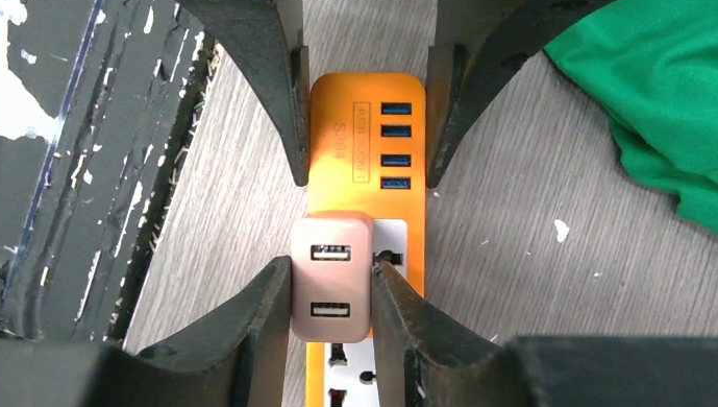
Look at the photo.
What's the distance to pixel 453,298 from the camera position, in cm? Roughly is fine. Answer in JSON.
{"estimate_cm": 22}
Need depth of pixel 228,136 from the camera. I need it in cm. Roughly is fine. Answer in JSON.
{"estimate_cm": 23}
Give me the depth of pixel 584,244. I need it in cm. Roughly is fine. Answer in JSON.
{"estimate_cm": 22}
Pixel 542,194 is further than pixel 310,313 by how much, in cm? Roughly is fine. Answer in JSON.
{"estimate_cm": 9}
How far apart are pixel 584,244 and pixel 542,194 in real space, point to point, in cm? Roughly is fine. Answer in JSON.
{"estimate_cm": 3}
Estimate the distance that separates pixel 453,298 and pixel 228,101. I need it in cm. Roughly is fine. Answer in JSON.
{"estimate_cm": 15}
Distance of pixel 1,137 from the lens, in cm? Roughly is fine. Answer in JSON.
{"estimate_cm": 23}
